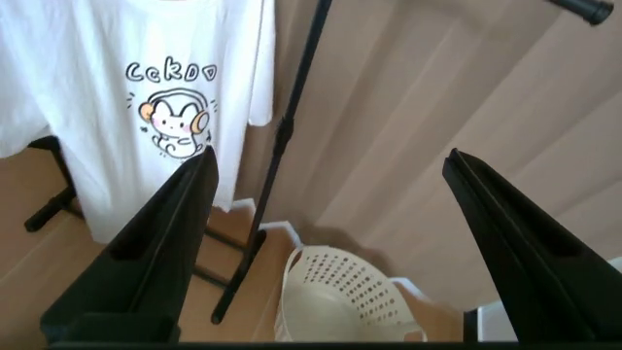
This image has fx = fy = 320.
Camera-to-point at (190, 58) range (centimetres)?

The point at (190, 58) is at a depth of 58 centimeters.

Camera-to-point at (288, 61) range (centimetres)?

The point at (288, 61) is at a depth of 79 centimeters.

Camera-to-point at (34, 190) range (centimetres)?

The point at (34, 190) is at a depth of 121 centimeters.

Camera-to-point at (213, 331) range (centimetres)?

The point at (213, 331) is at a depth of 109 centimeters.

